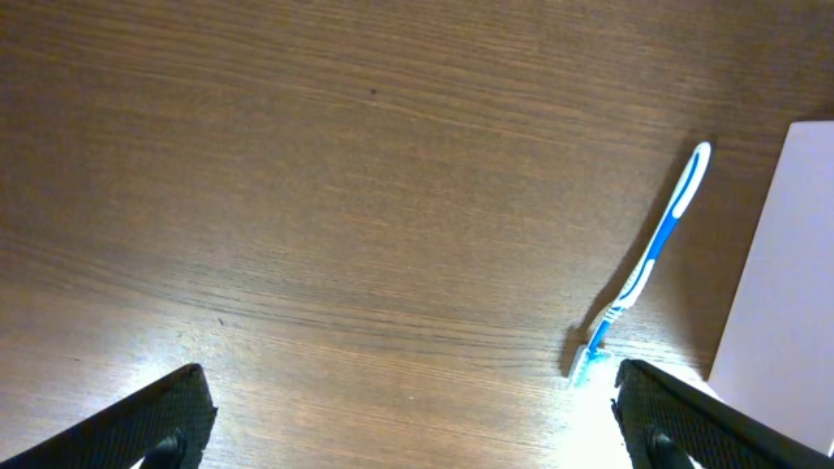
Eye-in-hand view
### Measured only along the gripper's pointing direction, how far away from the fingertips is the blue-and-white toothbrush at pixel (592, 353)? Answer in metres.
0.164 metres

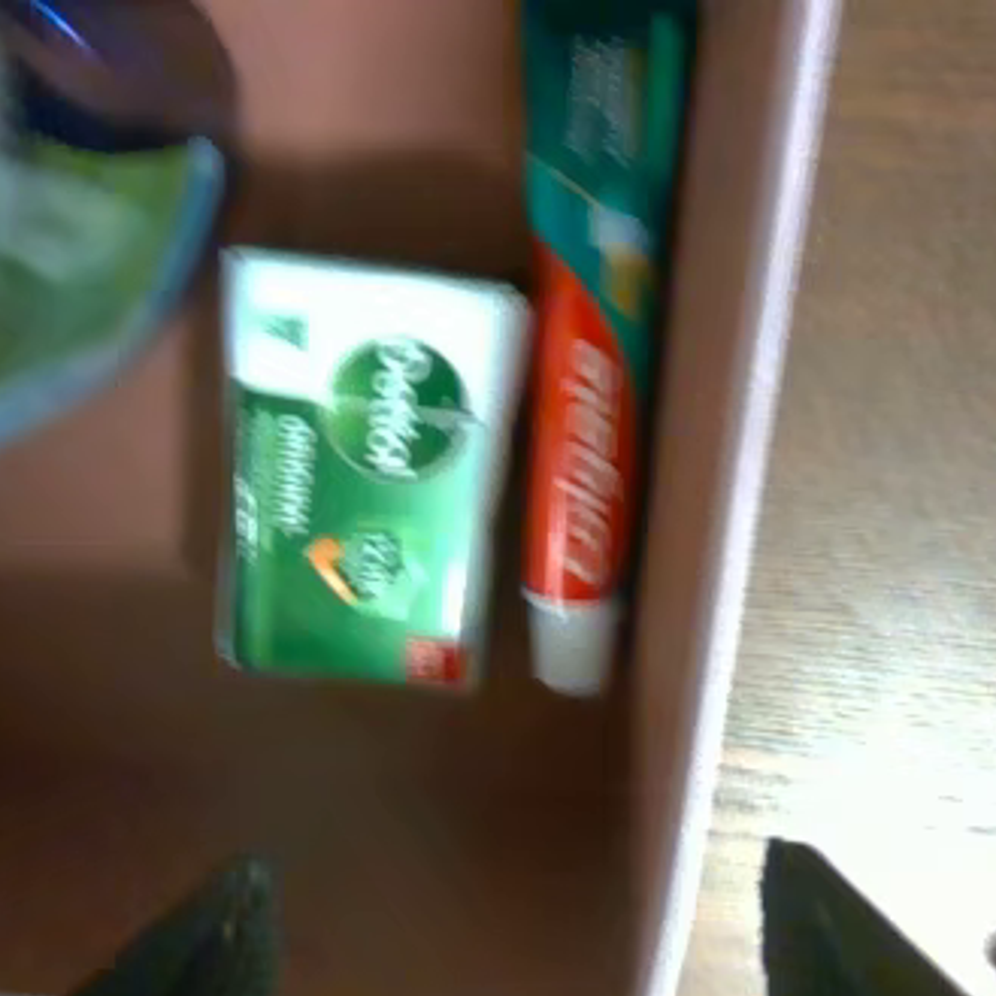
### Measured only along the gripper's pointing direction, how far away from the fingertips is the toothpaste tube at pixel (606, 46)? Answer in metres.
0.135 metres

